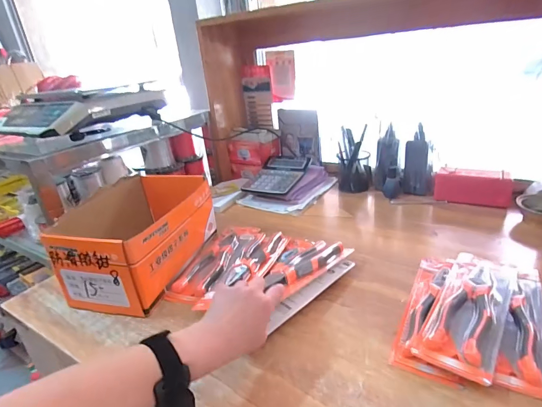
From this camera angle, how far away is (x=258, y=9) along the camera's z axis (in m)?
0.892

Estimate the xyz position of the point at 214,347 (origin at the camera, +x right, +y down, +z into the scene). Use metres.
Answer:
(-0.058, 0.149, 0.359)

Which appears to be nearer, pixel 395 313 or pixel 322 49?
pixel 395 313

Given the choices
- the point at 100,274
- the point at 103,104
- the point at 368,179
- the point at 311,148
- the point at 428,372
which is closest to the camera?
the point at 428,372

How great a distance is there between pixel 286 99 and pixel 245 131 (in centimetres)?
16.8

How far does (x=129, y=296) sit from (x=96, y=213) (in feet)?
0.706

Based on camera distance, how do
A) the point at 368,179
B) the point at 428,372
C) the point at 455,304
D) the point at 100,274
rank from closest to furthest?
the point at 428,372
the point at 455,304
the point at 100,274
the point at 368,179

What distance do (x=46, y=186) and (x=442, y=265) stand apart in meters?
0.737

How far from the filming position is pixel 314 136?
102.8 centimetres

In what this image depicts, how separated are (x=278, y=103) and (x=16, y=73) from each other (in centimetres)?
176.1

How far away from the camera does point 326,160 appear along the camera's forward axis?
3.531 ft

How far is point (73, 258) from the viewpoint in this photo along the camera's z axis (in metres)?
0.536

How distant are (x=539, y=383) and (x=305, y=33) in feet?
3.073

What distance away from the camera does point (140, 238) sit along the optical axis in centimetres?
52.0

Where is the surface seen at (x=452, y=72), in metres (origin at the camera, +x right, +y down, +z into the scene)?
(0.482, -0.348, 0.925)

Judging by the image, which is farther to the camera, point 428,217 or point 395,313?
point 428,217

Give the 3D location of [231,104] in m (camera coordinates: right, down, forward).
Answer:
(-0.121, -0.303, 1.062)

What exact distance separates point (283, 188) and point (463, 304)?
20.02 inches

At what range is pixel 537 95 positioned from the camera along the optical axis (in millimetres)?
791

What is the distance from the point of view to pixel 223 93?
1026mm

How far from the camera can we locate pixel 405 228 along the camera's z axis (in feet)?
3.032

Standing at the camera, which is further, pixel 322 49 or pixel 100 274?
pixel 322 49

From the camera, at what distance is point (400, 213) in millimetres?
923
